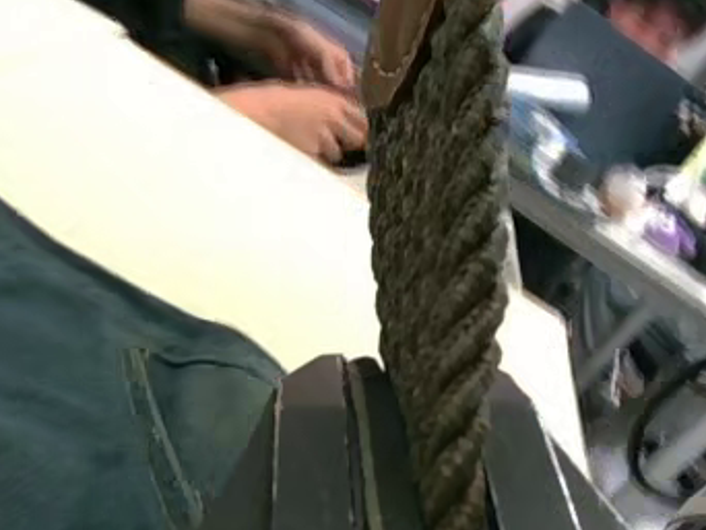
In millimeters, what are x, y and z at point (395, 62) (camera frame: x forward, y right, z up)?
(84, 4, 20)

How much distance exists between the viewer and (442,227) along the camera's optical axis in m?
0.07

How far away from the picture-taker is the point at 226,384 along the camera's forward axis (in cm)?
30.4

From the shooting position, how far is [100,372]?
28.8cm

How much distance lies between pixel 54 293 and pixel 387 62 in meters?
0.26

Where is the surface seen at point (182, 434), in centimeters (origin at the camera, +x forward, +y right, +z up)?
(27.4, -5.9, -5.8)

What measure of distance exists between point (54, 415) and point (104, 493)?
36 millimetres

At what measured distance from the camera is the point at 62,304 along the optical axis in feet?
1.02

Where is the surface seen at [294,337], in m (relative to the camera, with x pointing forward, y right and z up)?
(0.406, -0.031, -0.036)

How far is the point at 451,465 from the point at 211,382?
0.829 feet

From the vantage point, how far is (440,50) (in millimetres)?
75

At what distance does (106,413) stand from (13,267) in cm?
8.1

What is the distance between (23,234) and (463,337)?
1.029 feet

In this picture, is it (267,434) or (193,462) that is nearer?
(267,434)

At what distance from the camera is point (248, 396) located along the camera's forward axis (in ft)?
0.98

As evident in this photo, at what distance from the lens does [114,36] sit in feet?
2.31

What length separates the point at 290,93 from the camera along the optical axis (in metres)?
0.87

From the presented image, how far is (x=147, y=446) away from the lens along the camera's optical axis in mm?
262
